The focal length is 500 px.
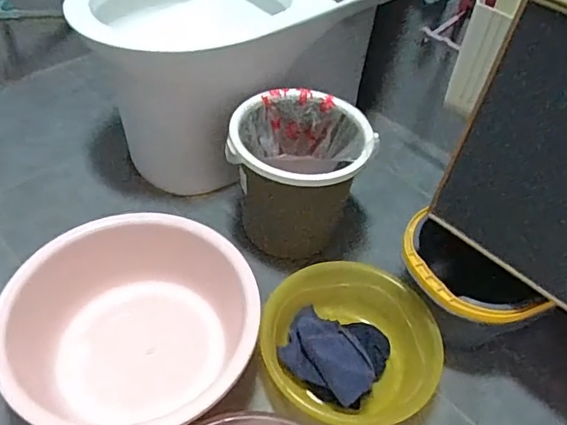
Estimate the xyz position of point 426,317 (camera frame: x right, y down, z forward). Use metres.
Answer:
(0.243, 0.178, 0.846)

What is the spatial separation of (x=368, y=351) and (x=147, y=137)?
0.61m

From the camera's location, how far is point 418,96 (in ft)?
4.06

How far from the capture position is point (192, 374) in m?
0.89

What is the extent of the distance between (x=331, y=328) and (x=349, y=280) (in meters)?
0.09

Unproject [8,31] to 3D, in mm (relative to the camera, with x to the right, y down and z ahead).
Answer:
(-691, -455, 1247)

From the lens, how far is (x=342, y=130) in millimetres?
972

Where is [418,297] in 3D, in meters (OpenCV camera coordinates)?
(0.233, 0.148, 0.864)

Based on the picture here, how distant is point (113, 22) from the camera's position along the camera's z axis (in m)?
0.91

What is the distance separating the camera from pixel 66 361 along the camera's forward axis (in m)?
0.83

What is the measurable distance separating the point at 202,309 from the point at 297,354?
0.621 ft

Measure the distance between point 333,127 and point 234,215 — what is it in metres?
0.28

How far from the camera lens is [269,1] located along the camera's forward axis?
999 millimetres

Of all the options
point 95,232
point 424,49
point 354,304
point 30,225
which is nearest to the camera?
point 95,232

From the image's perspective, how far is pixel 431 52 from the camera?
3.854ft

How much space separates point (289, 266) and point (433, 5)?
2.153 ft

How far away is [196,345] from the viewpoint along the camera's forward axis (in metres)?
0.90

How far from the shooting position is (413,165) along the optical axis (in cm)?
123.9

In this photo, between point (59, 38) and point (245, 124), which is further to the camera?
point (59, 38)

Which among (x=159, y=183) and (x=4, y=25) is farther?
(x=4, y=25)

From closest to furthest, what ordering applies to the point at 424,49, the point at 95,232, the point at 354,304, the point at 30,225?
1. the point at 95,232
2. the point at 354,304
3. the point at 30,225
4. the point at 424,49

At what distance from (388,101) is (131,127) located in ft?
2.09

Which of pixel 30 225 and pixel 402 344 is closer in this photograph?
pixel 402 344
